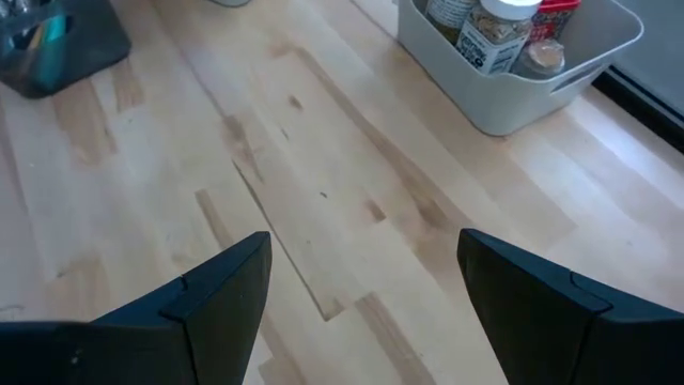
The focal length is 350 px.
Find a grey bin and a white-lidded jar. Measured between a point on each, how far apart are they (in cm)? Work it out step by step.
Grey bin: at (502, 101), depth ≈ 29.2 cm
White-lidded jar: at (497, 26), depth ≈ 27.2 cm
Difference across the image ≈ 5.6 cm
Depth difference = 29.2 − 27.2 = 2.0 cm
Distance = √(difference across the image² + depth difference²) = √(5.6² + 2.0²) = 5.9 cm
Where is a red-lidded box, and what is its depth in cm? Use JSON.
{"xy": [549, 20], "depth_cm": 31.1}
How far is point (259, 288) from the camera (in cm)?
9.3
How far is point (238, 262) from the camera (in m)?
0.082
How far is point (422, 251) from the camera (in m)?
0.283
